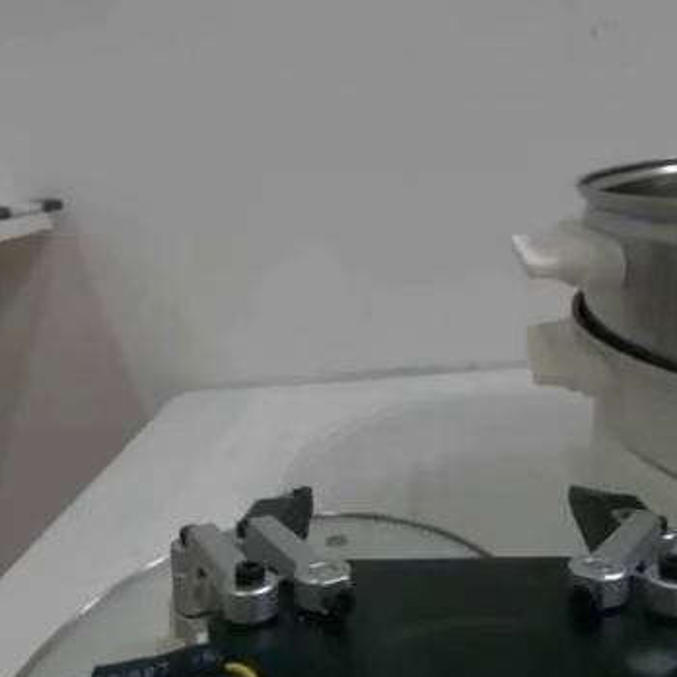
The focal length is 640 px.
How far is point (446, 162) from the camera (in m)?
0.63
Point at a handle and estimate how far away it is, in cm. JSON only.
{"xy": [569, 253], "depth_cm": 30.0}
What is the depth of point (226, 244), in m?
0.67
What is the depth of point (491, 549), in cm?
40.6
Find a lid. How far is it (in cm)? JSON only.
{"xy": [115, 631], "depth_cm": 36.9}
